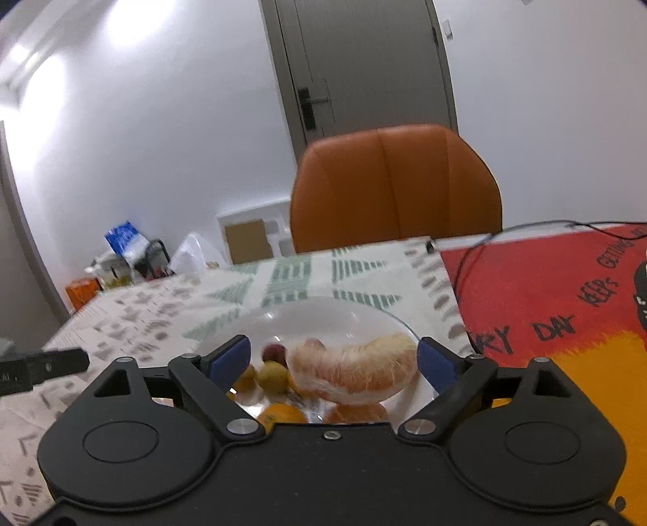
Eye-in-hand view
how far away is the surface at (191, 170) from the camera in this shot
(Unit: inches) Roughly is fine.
62 inches
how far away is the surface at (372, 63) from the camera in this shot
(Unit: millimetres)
1284 millimetres
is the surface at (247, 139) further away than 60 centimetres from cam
Yes
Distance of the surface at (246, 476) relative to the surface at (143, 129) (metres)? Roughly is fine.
2.03 metres
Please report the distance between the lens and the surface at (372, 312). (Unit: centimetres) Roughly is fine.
25 centimetres
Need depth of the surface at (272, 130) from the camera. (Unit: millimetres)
1472 millimetres
